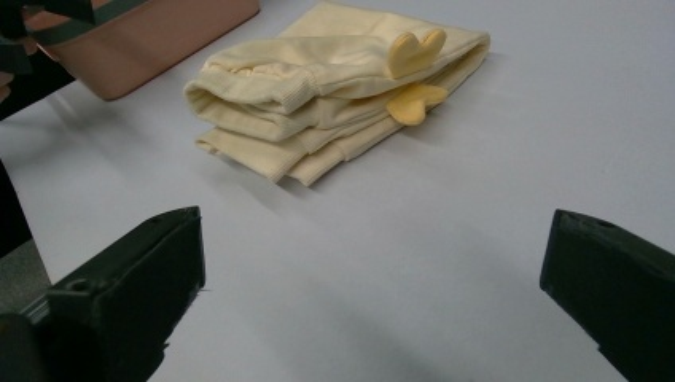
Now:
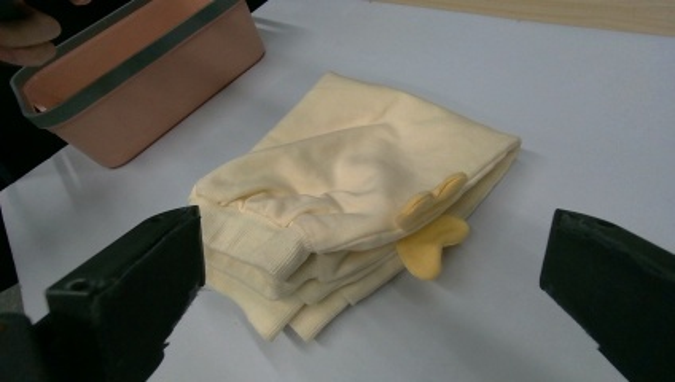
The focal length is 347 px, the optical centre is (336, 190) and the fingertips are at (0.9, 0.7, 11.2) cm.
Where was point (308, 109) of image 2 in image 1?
[306, 24]
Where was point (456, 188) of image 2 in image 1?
[437, 43]
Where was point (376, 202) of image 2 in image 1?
[370, 60]
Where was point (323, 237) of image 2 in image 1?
[325, 73]
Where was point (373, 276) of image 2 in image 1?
[365, 132]
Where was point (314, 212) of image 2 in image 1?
[316, 64]
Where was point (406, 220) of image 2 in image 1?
[395, 57]
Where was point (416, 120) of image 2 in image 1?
[401, 29]
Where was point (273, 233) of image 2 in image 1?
[280, 82]
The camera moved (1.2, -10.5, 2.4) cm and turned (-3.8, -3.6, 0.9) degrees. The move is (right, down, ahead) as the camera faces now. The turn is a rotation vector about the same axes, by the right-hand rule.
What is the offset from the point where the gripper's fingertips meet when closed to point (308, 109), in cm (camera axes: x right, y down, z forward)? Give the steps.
Match in image 1: (306, 24)
Lens distortion: small
With the camera's turn undone = (306, 24) rotated by (3.8, 3.6, -0.9) degrees = (324, -4)
Parallax in y = -4 - 109 = -113 px
Pixels from centre = -4 - 190 = -194 px
Depth = (focal length · move down - pixels from centre · move ahead) / parallax = (347 · (-10.5) - (-194) · 2.4) / (-113) = (-3643.5 - (-465.6)) / (-113) = -3177.9 / (-113) = 28.1 cm
Right of the camera = (x - centre x) · depth / focal length = (308 - 336) · 28.1 / 347 = -2.3 cm
Down from the camera = (y - centre y) · depth / focal length = (109 - 190) · 28.1 / 347 = -6.6 cm
Offset = (right, down, depth) - fingertips = (-2.3, -6.6, 28.1) - (0.9, 0.7, 11.2) = (-3.2, -7.3, 16.9) cm
Would the fingertips close on that exact spot? no
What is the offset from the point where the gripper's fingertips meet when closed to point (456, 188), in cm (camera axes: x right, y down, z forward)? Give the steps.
Match in image 1: (437, 43)
Lens distortion: small
With the camera's turn undone = (437, 43) rotated by (3.8, 3.6, -0.9) degrees = (462, 10)
Parallax in y = 10 - 188 = -178 px
Pixels from centre = 10 - 190 = -180 px
Depth = (focal length · move down - pixels from centre · move ahead) / parallax = (347 · (-10.5) - (-180) · 2.4) / (-178) = (-3643.5 - (-432)) / (-178) = -3211.5 / (-178) = 18.0 cm
Right of the camera = (x - centre x) · depth / focal length = (456 - 336) · 18.0 / 347 = 6.2 cm
Down from the camera = (y - centre y) · depth / focal length = (188 - 190) · 18.0 / 347 = -0.1 cm
Offset = (right, down, depth) - fingertips = (6.2, -0.1, 18.0) - (0.9, 0.7, 11.2) = (5.3, -0.8, 6.8) cm
Would the fingertips close on that exact spot? no
